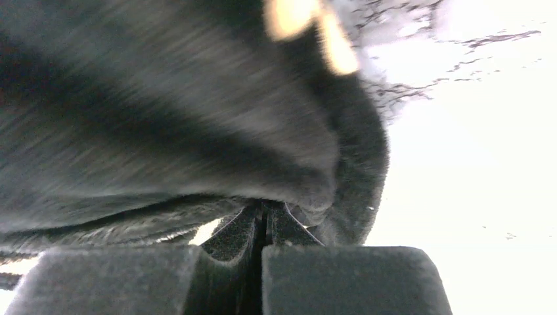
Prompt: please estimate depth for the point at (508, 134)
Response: About 15.6 centimeters.

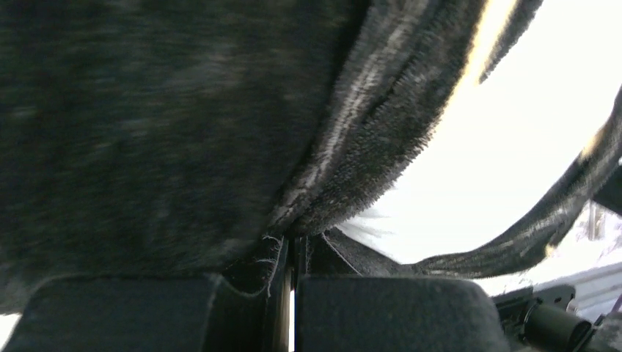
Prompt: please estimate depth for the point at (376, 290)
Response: About 3.3 centimeters.

